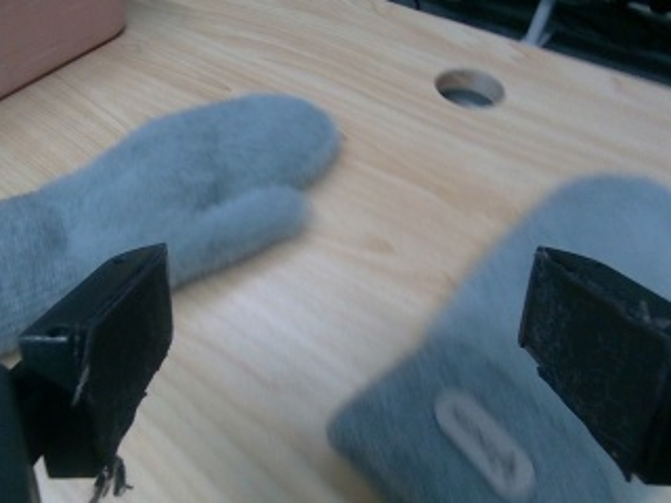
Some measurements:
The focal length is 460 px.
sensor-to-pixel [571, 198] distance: 236 millimeters.
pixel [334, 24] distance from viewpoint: 390 millimeters.
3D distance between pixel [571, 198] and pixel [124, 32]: 355 millimeters.
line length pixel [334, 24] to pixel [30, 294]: 324 millimeters.
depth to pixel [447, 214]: 261 millimeters.
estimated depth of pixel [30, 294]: 182 millimeters.
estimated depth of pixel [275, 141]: 253 millimeters.
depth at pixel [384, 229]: 251 millimeters.
